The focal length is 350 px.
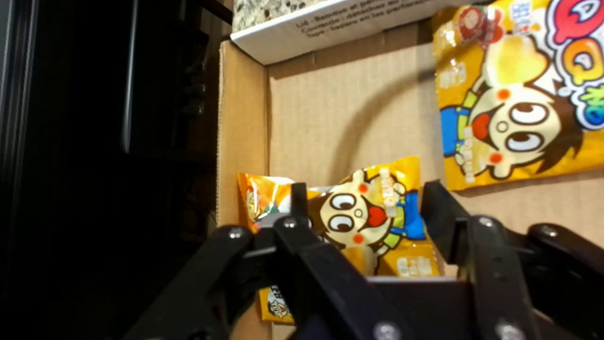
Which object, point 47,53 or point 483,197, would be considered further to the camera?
point 47,53

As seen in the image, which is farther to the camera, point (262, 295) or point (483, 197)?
point (262, 295)

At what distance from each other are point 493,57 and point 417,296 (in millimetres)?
132

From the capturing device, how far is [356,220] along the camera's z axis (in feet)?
0.63

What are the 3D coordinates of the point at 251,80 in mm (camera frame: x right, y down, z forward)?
(-37, -63, 242)

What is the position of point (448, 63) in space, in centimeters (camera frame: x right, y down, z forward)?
(7.4, -5.5, 17.8)

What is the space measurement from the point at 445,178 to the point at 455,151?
0.047ft

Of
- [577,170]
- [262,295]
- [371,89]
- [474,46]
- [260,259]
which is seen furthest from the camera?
[262,295]

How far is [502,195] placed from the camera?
0.539 ft

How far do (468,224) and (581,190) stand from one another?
0.07 meters

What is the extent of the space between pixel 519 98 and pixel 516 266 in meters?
0.10

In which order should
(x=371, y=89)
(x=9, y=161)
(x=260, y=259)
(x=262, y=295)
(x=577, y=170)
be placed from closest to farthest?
1. (x=260, y=259)
2. (x=577, y=170)
3. (x=371, y=89)
4. (x=262, y=295)
5. (x=9, y=161)

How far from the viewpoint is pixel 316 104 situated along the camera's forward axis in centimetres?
21.9

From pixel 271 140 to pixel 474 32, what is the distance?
13.4cm

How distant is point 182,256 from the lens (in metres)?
1.43

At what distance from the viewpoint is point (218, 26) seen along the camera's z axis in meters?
1.42

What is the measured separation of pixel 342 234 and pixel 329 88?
89 millimetres

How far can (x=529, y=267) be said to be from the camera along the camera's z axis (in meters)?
0.12

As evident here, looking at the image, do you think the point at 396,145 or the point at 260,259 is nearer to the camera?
the point at 260,259

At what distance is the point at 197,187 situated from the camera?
58.11 inches

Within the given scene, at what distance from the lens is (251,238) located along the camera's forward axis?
0.381 feet

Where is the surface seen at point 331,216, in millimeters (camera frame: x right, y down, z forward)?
(16, 26, 199)

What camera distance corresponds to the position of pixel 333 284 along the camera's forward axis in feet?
0.28
